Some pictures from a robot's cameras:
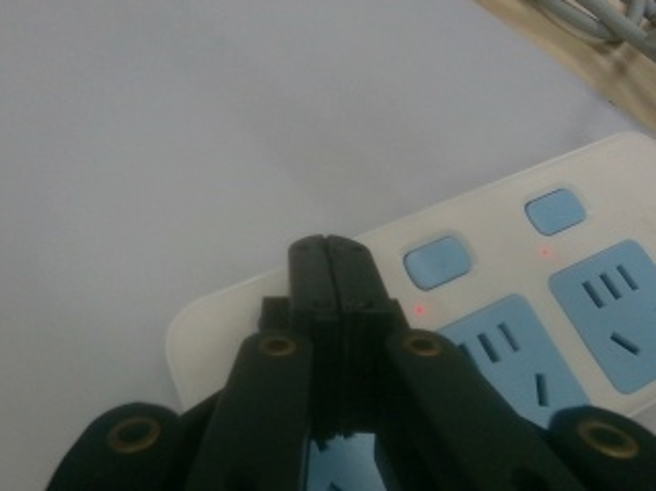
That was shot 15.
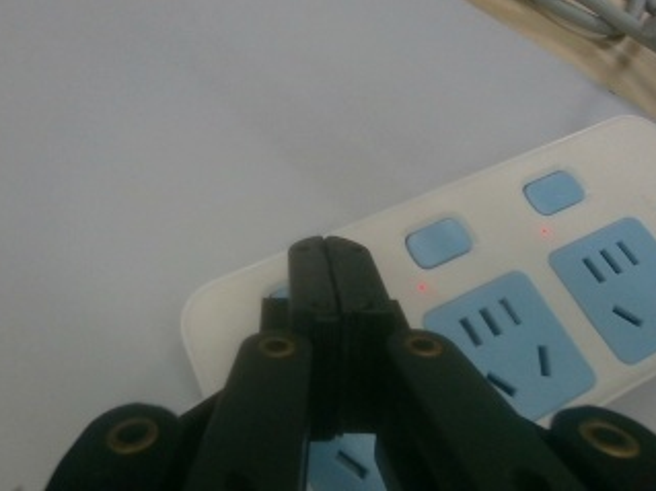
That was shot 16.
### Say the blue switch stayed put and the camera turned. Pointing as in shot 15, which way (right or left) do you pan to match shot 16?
left

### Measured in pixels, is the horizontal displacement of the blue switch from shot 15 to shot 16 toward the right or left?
right

